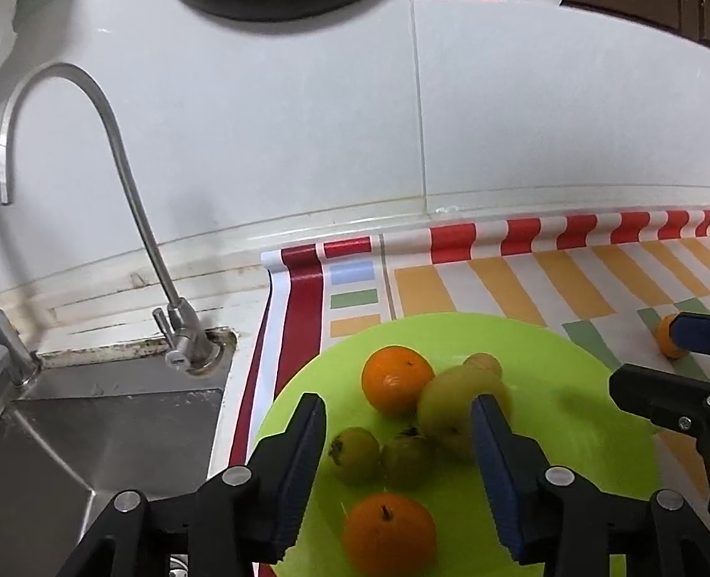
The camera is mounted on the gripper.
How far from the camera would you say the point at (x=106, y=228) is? 34.9 centimetres
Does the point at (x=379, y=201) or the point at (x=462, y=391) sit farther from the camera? the point at (x=379, y=201)
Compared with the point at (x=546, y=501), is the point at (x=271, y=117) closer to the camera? no
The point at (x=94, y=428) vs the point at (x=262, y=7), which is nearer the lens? the point at (x=262, y=7)
